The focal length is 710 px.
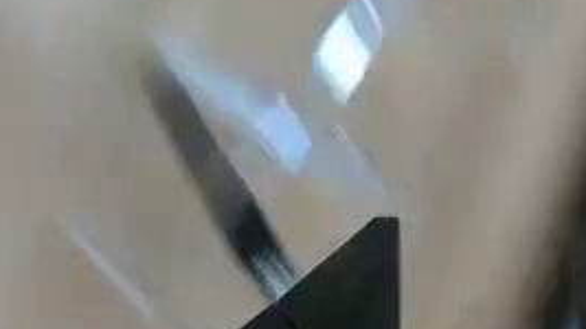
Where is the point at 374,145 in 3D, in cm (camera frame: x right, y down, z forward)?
(3.3, -0.7, 28.1)

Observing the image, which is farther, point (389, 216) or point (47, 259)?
point (389, 216)

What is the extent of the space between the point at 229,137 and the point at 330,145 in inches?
1.63

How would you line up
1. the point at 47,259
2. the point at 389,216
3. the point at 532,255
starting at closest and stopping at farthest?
the point at 47,259 < the point at 389,216 < the point at 532,255

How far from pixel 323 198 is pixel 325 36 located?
0.200 feet

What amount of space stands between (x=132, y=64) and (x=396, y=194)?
11.9 centimetres

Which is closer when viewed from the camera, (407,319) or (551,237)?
(407,319)

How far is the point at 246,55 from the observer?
0.25 m

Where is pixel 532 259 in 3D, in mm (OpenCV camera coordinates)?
(120, 48, 346)

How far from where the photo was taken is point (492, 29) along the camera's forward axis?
0.30 metres

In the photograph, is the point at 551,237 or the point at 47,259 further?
the point at 551,237

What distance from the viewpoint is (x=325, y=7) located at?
0.26 m

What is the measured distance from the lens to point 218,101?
245 mm

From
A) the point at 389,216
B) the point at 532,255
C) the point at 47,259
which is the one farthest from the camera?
the point at 532,255

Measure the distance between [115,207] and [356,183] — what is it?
9.1cm

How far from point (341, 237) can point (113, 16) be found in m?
0.12

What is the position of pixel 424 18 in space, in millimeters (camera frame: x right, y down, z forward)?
(53, -59, 282)

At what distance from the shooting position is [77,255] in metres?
0.23

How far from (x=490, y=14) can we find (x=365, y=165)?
0.292 ft

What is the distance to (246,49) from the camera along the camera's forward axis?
24.5cm

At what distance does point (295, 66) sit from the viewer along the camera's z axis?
0.840ft

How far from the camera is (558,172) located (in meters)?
0.34

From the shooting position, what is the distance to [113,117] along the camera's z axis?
229mm
